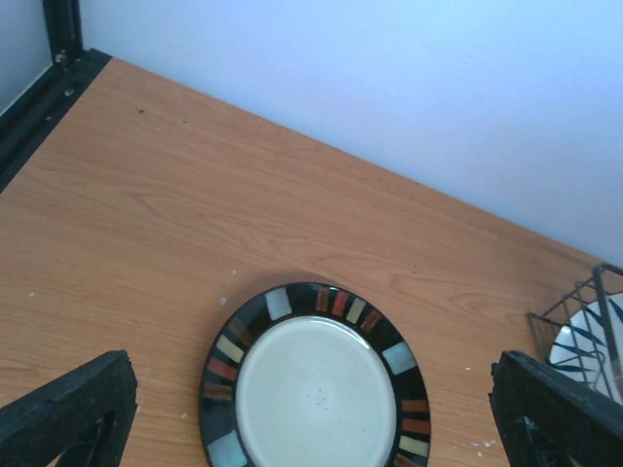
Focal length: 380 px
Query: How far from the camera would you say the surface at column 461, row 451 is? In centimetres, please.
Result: 39.1
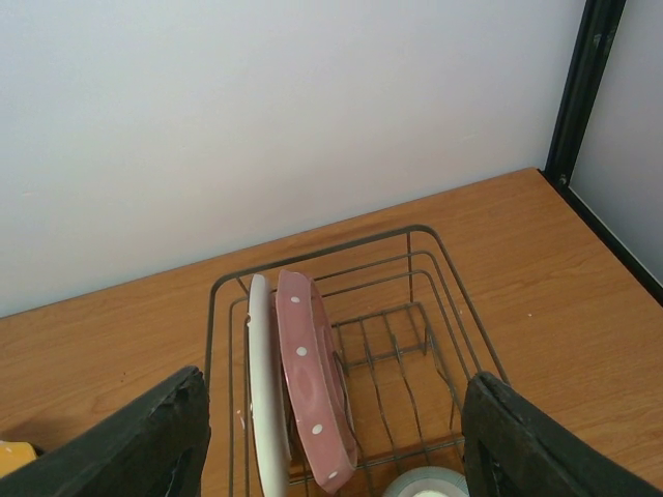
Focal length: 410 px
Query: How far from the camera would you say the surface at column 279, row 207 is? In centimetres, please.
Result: 61.3
